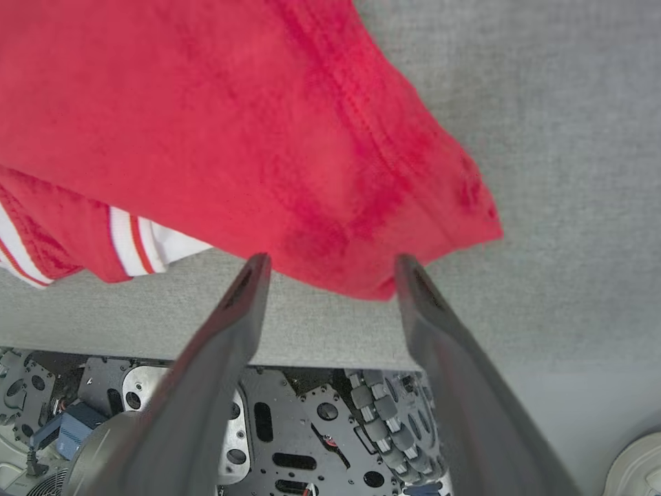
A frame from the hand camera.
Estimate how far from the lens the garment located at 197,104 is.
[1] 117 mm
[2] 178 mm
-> [1]
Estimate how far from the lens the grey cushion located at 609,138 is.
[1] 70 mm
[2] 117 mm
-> [2]
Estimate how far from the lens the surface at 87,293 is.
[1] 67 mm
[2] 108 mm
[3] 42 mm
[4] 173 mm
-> [4]
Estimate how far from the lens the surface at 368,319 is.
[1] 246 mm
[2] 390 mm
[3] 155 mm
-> [3]
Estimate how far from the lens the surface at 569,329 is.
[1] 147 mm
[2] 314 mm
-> [1]
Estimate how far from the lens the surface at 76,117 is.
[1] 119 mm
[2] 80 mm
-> [1]
